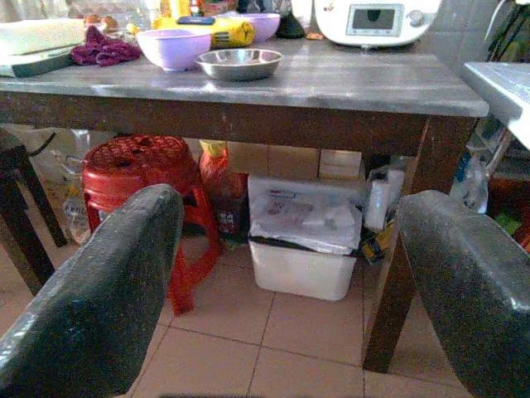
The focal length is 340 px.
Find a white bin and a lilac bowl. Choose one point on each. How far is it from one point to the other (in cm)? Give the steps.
White bin: pixel (286, 269), depth: about 99.5 cm
Lilac bowl: pixel (171, 49), depth: about 59.1 cm
Gap in the image plane: about 52.7 cm
Depth gap = 99.5 - 59.1 = 40.4 cm
Total distance = sqrt(gap in the image plane^2 + depth gap^2) = sqrt(52.7^2 + 40.4^2) = 66.4 cm
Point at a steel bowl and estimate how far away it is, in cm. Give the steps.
Pixel: (258, 68)
Opposite edges: (199, 65), (277, 65)
Size in pixels = 277 - 199 = 78 px
Real size: about 13.2 cm
Distance from the camera = focal length * real size / size in pixels = 340 * 13.2 / 78 = 57.5 cm
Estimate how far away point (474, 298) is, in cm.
6.6
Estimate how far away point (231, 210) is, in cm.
119.9
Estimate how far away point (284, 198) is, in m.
1.058
